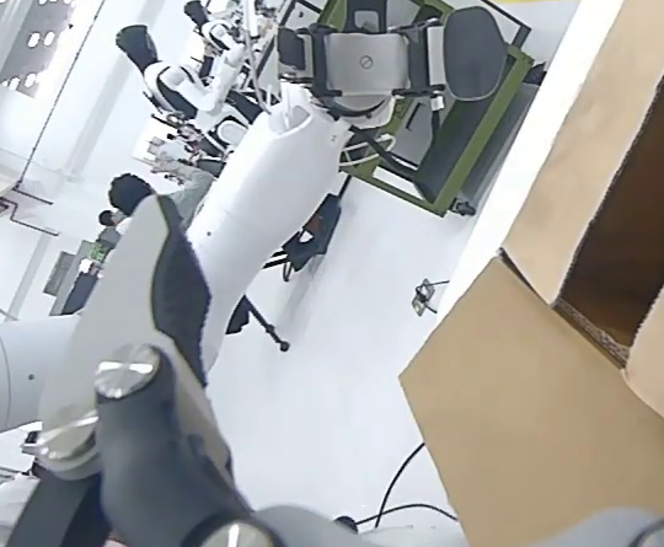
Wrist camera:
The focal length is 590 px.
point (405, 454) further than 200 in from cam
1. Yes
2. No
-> 2
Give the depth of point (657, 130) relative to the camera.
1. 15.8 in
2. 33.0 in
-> 1
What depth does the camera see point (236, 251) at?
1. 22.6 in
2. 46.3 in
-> 1
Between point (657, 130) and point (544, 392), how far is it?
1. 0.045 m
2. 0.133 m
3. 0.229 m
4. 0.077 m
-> 3
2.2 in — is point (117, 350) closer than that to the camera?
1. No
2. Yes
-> 1
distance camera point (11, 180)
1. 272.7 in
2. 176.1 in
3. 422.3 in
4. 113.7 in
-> 1
